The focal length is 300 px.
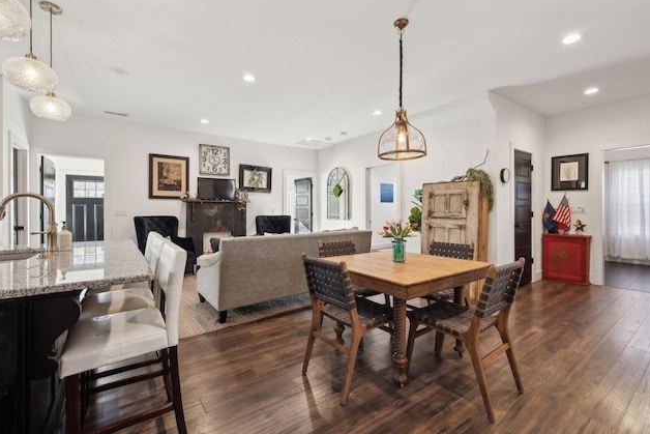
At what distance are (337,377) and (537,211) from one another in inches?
181

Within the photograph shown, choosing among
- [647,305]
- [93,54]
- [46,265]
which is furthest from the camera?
[647,305]

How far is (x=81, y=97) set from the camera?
416 cm

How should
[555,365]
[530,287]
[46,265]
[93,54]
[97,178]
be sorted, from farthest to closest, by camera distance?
[97,178] → [530,287] → [93,54] → [555,365] → [46,265]

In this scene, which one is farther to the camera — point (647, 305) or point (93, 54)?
point (647, 305)

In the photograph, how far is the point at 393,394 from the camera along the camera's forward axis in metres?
1.94

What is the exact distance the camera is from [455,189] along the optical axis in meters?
4.23

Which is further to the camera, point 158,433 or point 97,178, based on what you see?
point 97,178

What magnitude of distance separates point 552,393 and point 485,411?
0.56m

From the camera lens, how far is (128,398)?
1907mm

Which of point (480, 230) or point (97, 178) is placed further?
point (97, 178)

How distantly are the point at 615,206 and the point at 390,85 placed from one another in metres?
6.05

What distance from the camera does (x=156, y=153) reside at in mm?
5601

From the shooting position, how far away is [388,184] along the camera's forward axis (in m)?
7.21

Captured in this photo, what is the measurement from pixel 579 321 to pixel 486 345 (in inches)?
52.4

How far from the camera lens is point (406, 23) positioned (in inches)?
96.6

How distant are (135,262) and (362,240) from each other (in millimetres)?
2966

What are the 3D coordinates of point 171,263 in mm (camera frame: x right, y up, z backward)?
(-781, -236, -1536)

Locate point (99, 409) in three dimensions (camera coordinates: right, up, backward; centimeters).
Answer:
(-134, -114, -180)

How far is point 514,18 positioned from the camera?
244 cm

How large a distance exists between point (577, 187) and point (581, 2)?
342 cm

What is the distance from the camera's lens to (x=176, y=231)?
5654 millimetres

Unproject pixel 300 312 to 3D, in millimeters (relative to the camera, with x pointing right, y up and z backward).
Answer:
(-274, -1075, -3416)
